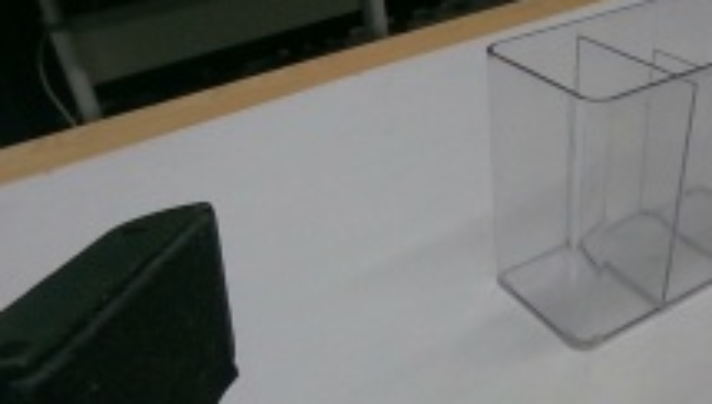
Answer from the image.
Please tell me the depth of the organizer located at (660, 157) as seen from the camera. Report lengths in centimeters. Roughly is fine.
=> Its depth is about 23 cm.
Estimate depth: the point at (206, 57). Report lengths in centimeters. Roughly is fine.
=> That's 217 cm.
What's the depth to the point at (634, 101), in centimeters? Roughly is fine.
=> That's 21 cm.
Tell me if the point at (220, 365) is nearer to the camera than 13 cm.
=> Yes.
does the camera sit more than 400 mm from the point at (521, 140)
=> No.
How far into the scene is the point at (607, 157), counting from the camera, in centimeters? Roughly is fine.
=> About 22 cm.
